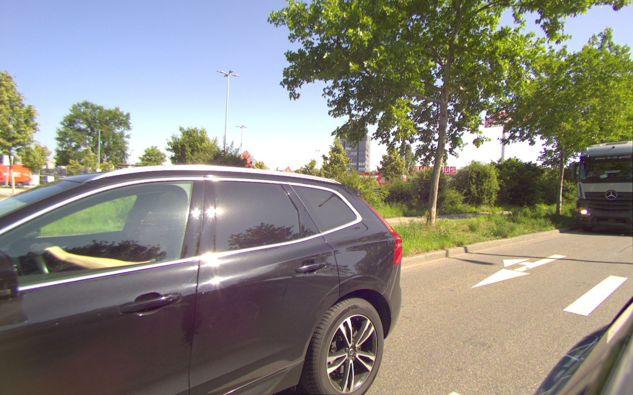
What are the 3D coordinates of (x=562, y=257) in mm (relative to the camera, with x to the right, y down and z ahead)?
(6034, 1484, 7883)

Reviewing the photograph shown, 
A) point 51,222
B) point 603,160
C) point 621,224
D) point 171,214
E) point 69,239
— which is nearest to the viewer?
point 51,222

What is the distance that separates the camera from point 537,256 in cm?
794

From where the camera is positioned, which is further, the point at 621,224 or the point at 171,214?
the point at 621,224

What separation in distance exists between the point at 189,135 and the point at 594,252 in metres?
33.9

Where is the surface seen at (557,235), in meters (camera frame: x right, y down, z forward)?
(9.39, 1.55, 12.52)

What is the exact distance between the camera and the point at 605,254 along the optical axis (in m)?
8.41

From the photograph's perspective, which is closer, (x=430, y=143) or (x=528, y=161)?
(x=430, y=143)

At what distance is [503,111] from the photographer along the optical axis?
21233 millimetres

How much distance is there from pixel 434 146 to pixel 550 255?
6452mm

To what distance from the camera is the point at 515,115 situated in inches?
780

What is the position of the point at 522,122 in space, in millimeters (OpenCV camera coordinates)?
(12099, -3958, 18809)

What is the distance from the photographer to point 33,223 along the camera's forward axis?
1.41m

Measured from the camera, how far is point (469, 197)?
28206 millimetres

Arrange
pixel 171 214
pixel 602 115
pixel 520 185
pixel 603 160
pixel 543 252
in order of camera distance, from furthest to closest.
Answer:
pixel 520 185 → pixel 602 115 → pixel 603 160 → pixel 543 252 → pixel 171 214

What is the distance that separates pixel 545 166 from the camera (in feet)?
115

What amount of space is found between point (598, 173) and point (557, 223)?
8.89 ft

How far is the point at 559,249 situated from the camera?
365 inches

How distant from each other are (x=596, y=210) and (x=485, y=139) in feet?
19.5

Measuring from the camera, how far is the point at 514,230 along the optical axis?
36.2 feet

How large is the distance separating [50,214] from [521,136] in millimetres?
26554

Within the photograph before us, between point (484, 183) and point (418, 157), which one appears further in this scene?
point (484, 183)

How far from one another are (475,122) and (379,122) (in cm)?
509
